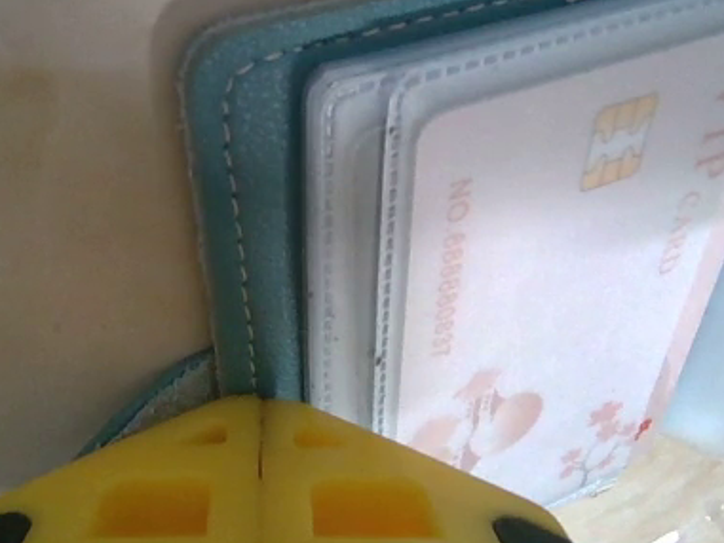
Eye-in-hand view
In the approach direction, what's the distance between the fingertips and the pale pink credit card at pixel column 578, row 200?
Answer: 0.9 centimeters
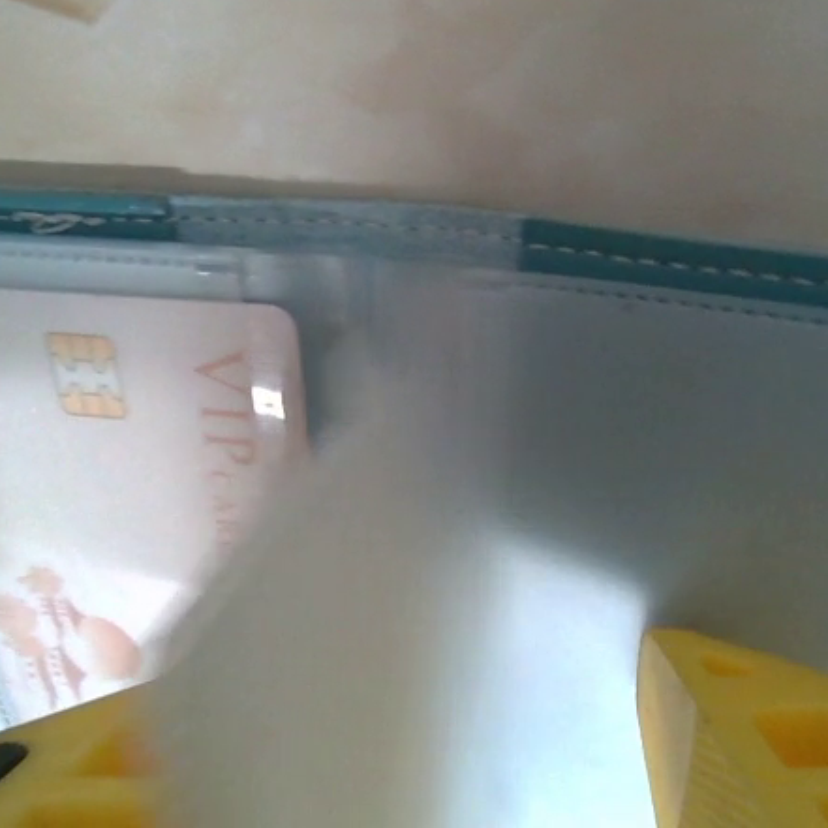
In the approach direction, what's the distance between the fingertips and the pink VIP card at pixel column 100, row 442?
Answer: 2.1 centimeters
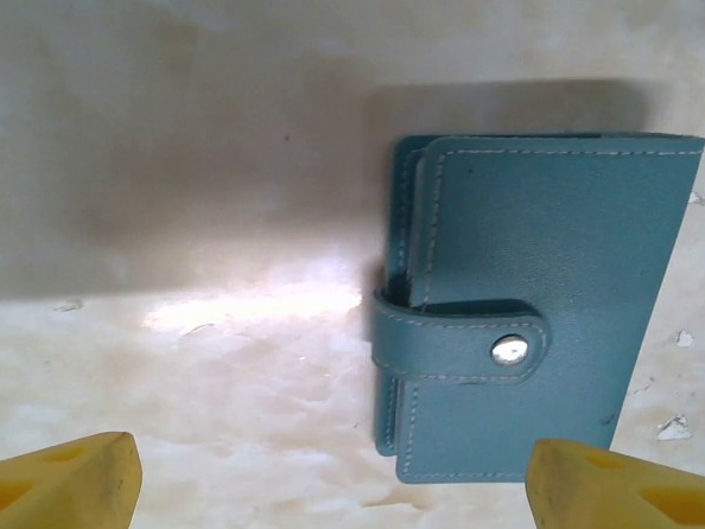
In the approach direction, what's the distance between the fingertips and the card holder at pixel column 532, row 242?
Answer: 3.9 centimeters
